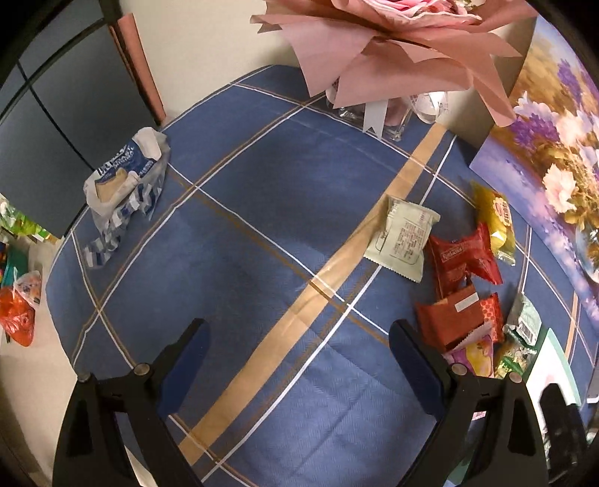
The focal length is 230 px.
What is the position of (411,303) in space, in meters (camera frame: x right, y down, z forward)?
(0.113, 0.059, 0.208)

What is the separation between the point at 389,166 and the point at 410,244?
0.13 m

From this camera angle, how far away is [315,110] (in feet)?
1.12

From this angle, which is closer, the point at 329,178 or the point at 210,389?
the point at 210,389

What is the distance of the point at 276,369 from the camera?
0.19 meters

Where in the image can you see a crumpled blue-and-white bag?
[123, 187]

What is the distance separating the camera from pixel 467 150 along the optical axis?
1.018 feet

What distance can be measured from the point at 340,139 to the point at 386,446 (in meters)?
0.38

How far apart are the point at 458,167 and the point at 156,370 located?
0.42 meters

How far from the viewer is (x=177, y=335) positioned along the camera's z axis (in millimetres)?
200

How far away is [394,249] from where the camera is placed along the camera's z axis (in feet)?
0.73

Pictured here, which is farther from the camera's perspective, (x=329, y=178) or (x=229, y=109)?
(x=229, y=109)

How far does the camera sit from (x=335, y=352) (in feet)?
0.63

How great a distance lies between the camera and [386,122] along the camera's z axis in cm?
30.0

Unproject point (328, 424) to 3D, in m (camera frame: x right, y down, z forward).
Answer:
(0.027, 0.165, 0.162)

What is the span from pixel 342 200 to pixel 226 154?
17.8cm

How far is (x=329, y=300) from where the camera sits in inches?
8.41
